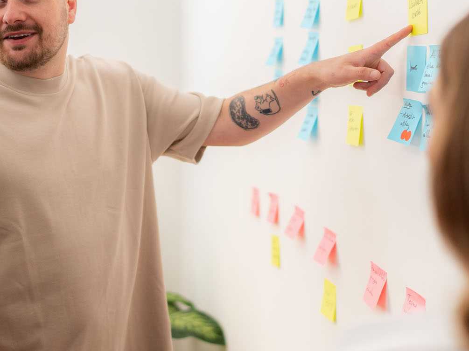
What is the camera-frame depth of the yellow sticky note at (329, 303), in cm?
162.7
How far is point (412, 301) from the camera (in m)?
1.300
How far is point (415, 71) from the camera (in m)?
1.291
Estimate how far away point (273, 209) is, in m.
1.962
